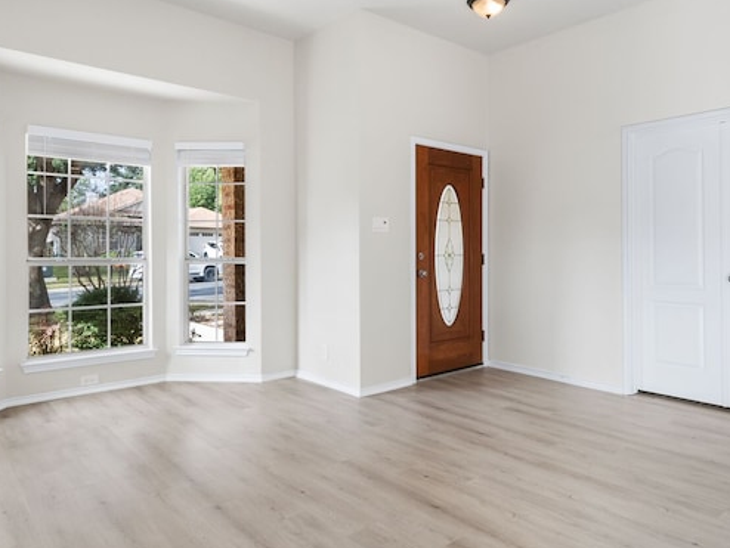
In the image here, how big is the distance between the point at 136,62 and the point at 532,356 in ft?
14.3

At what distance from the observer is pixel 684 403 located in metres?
4.33

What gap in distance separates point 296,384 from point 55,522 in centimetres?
260

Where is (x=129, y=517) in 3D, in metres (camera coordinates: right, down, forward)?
(-1.11, 1.14, 2.70)

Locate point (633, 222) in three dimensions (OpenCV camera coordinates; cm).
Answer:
(227, -44, 459)

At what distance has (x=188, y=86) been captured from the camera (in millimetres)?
4665

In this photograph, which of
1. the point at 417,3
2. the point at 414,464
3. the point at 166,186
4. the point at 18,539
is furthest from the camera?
the point at 166,186

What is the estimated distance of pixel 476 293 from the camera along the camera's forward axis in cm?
567

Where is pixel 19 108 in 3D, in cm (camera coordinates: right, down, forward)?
(-277, -133, 449)

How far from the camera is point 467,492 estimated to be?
290 centimetres

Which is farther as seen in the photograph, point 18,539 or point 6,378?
point 6,378

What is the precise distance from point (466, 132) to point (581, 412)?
2854 millimetres

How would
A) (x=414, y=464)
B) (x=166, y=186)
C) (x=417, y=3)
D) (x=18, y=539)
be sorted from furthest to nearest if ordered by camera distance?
1. (x=166, y=186)
2. (x=417, y=3)
3. (x=414, y=464)
4. (x=18, y=539)

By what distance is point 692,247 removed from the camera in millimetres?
4250

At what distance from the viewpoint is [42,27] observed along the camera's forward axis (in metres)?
3.97

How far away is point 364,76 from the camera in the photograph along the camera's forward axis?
464cm

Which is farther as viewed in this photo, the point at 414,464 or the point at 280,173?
the point at 280,173

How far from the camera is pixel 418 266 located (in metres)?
5.14

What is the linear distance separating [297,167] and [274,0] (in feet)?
4.93

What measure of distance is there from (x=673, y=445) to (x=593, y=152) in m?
2.53

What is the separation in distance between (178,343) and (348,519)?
318 centimetres

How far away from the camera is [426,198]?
517 cm
